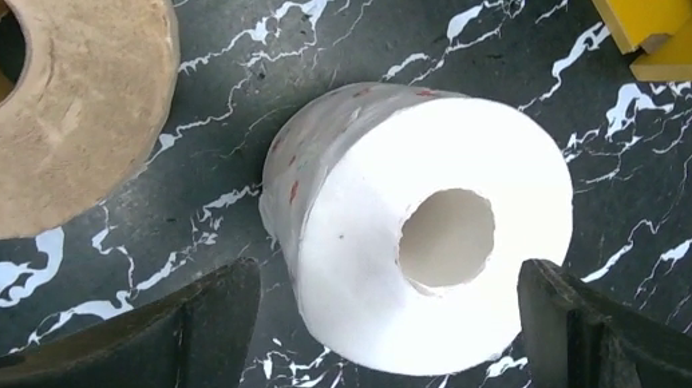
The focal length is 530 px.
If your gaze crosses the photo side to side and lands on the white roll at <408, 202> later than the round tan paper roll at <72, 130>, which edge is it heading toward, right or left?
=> right
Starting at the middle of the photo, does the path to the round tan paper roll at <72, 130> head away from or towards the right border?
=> away from
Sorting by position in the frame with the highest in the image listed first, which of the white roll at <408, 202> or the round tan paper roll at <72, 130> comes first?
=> the round tan paper roll
